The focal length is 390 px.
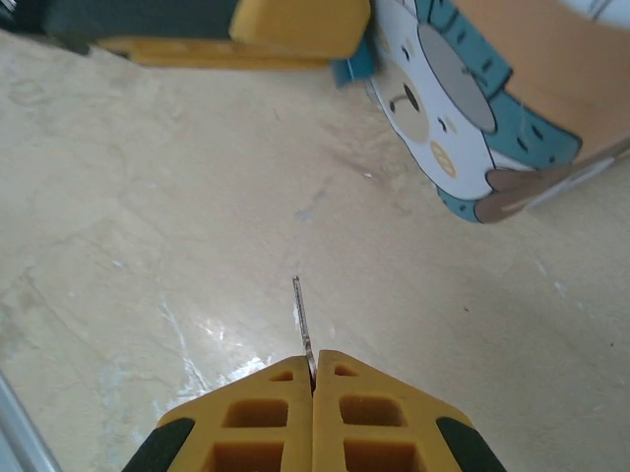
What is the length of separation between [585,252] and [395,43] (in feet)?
0.33

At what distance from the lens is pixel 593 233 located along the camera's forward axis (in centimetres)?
13.7

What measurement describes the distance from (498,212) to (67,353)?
0.742 feet

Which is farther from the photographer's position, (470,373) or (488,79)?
(470,373)

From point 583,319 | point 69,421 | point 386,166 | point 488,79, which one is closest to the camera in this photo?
point 488,79

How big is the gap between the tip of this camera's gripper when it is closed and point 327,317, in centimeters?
7.1

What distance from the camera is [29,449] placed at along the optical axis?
208mm

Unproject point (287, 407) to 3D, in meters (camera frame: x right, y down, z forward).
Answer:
(-0.004, 0.031, 0.069)

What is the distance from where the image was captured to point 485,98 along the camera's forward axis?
0.276 ft

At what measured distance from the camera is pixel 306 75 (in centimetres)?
19.4

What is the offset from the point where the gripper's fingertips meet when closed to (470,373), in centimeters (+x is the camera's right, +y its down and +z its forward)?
(5.7, 1.7, 4.7)

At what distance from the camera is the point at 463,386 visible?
14.1cm

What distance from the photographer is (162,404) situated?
18.4 cm

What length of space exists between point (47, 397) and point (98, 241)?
0.09m

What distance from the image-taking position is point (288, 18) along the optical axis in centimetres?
8.6

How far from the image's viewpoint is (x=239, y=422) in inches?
2.83

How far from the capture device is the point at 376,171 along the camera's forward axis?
0.17 meters

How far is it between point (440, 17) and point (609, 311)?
4.48 inches

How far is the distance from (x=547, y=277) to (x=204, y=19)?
136 mm

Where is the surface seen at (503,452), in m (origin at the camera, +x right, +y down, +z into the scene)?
(0.066, 0.076, 0.132)

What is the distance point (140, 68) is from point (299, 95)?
0.382ft

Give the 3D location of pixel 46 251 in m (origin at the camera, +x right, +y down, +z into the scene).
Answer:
(-0.163, 0.011, 0.235)

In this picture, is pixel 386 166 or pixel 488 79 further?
pixel 386 166

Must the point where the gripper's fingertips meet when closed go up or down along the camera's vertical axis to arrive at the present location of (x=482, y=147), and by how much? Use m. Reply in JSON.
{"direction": "up", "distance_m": 0.055}

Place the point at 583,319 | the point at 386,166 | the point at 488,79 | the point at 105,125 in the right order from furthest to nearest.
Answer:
1. the point at 105,125
2. the point at 386,166
3. the point at 583,319
4. the point at 488,79

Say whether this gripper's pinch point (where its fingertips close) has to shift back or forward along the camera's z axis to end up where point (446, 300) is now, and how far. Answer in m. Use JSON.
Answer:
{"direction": "forward", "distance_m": 0.055}

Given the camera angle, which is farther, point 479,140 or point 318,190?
point 318,190
